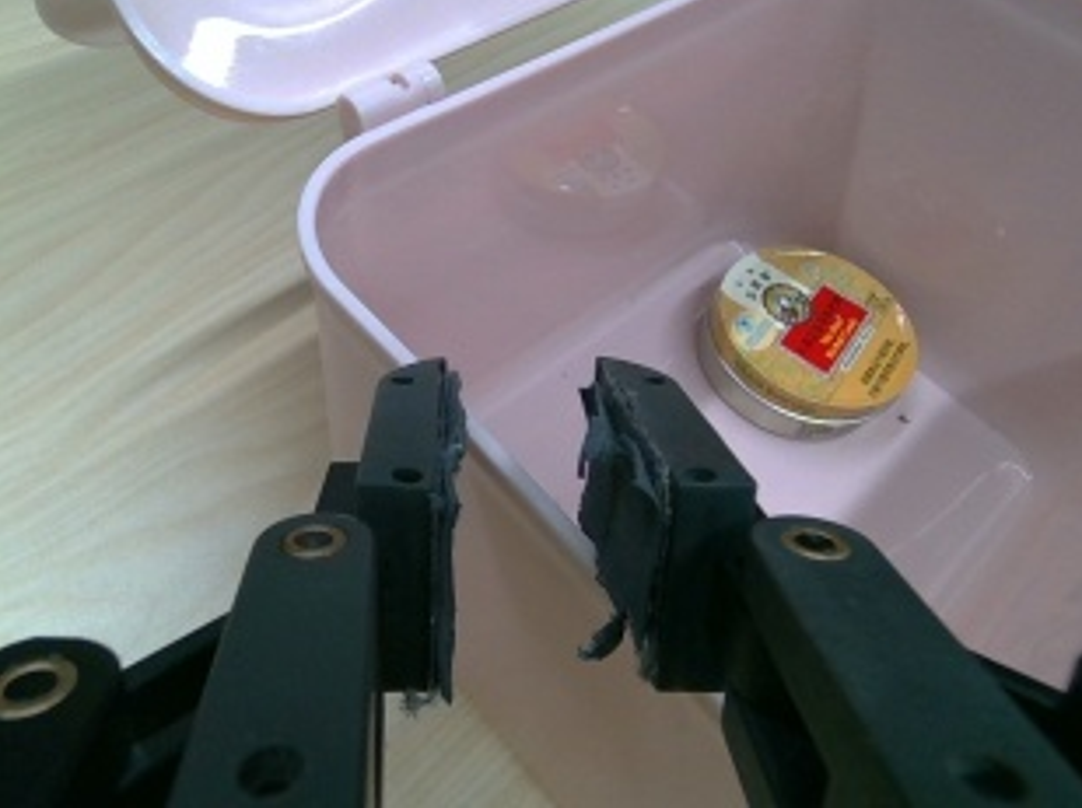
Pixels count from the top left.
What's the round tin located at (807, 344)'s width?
Roughly 6.7 cm.
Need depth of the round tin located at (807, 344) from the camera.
Roughly 25.1 cm.
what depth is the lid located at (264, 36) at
Roughly 19.6 cm.
